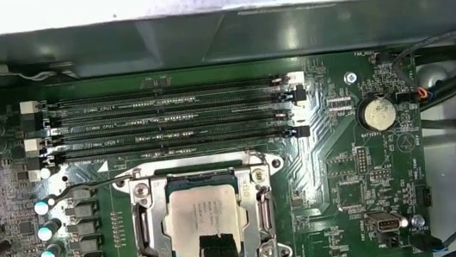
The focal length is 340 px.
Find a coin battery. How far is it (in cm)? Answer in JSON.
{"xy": [375, 114], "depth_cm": 20.5}
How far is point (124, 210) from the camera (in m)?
0.203
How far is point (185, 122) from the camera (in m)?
0.203
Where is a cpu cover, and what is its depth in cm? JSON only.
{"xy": [261, 209], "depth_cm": 20.3}
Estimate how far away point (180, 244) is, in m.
0.198
